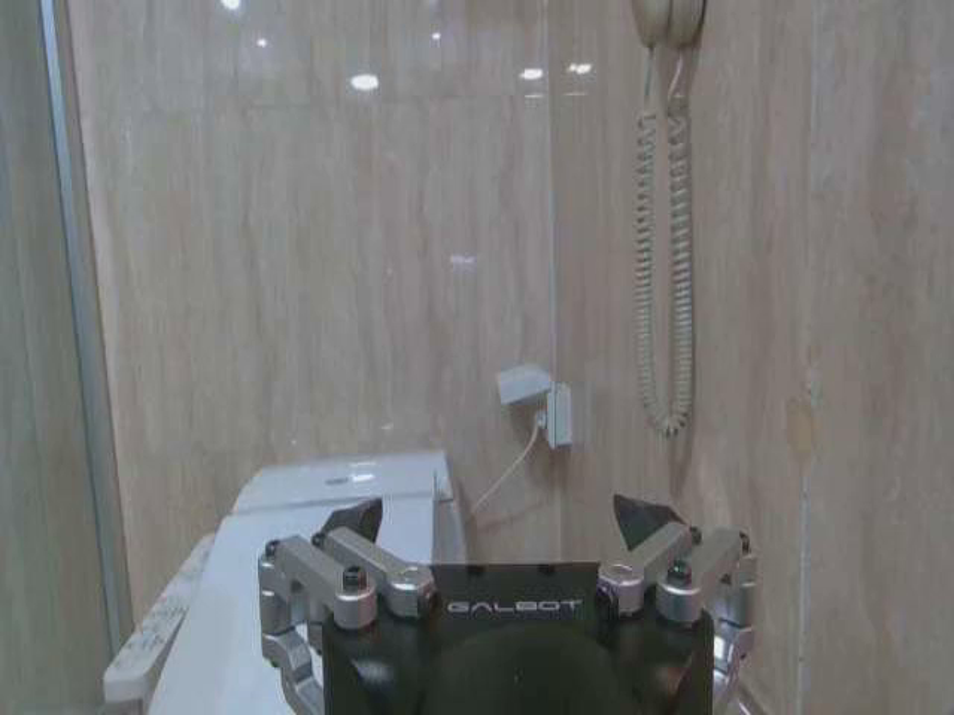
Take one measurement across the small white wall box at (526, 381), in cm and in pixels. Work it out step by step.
True size ≈ 11.1 cm
Opposite edges: (498, 388), (550, 377)
Size in pixels = √((550 - 498)² + (388 - 377)²) = 53 px
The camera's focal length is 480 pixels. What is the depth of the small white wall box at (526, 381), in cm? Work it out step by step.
Distance = focal length · true size / size in pixels = 480 · 11.1 / 53 = 100.5 cm
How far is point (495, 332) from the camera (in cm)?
113.8
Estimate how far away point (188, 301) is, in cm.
110.0
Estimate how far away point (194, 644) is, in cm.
67.1
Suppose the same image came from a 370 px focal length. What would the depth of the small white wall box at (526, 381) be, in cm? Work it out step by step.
Distance = focal length · true size / size in pixels = 370 · 11.1 / 53 = 77.5 cm
